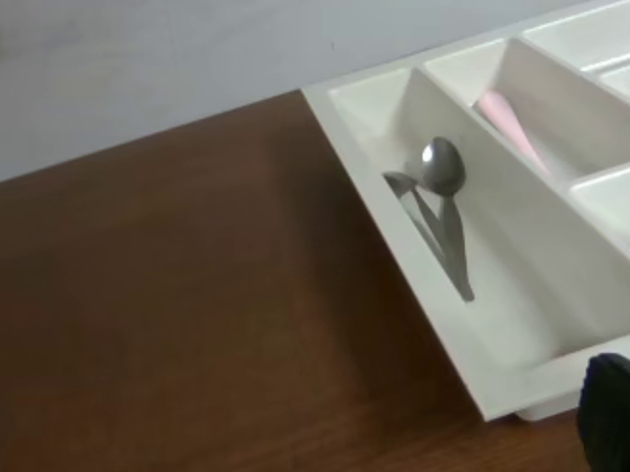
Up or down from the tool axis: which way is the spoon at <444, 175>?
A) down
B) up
A
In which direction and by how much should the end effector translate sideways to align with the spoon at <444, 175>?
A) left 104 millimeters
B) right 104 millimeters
B
